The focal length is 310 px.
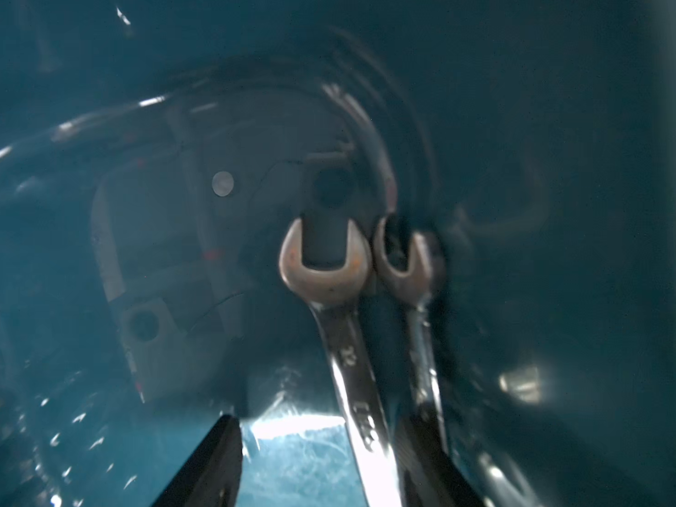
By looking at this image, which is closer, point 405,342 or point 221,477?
point 221,477

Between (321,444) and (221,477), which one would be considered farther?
(321,444)

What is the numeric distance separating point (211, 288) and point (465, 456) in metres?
0.09

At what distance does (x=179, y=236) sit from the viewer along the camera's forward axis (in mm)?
85

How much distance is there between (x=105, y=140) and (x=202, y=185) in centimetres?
2.9

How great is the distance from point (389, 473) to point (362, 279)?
0.189ft

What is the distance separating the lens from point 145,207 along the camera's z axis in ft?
0.27

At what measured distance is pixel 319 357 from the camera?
0.09m

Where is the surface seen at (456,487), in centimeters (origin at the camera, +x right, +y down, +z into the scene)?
(2.5, 4.6, 6.8)

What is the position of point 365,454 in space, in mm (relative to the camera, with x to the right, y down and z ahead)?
(8, 56, 94)

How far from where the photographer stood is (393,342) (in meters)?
0.10

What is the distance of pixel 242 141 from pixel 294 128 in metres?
0.01

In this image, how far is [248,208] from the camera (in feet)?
0.28

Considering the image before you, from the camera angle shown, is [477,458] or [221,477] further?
[477,458]

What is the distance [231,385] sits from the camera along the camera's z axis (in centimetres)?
9.4

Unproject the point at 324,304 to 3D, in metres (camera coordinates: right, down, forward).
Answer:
(-0.004, 0.014, 0.088)

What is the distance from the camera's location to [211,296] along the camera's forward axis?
88 millimetres

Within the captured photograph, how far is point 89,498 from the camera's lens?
0.331 feet

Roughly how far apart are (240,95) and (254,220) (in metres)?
0.03

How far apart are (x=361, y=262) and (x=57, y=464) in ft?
0.40

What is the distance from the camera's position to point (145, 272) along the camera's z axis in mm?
87
